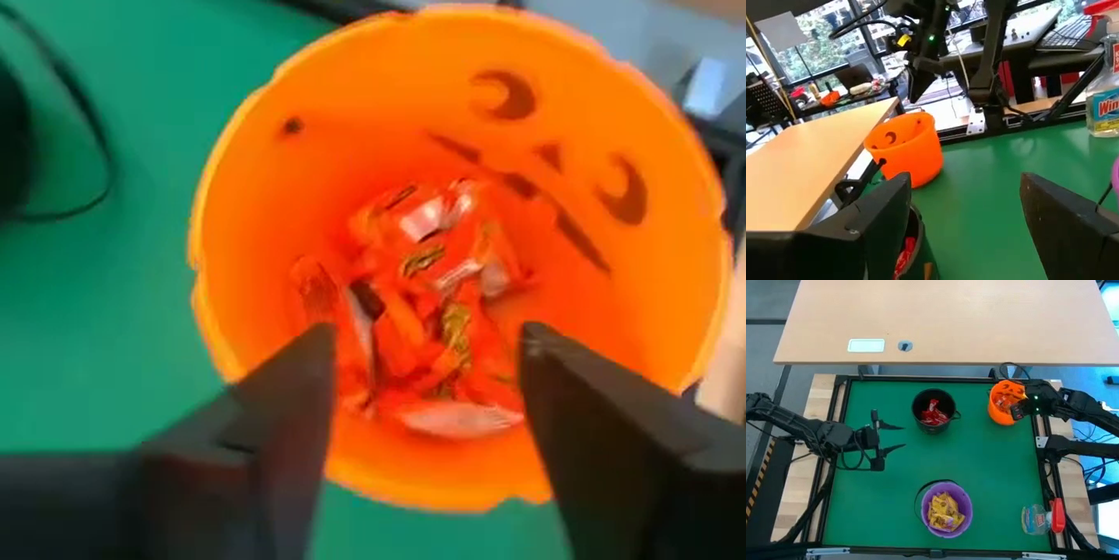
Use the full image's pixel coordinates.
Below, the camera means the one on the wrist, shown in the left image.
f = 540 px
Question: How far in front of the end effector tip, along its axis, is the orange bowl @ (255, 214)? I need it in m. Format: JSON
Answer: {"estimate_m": 0.116}

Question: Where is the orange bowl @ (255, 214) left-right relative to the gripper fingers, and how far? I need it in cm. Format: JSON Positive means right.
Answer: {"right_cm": -6.0}

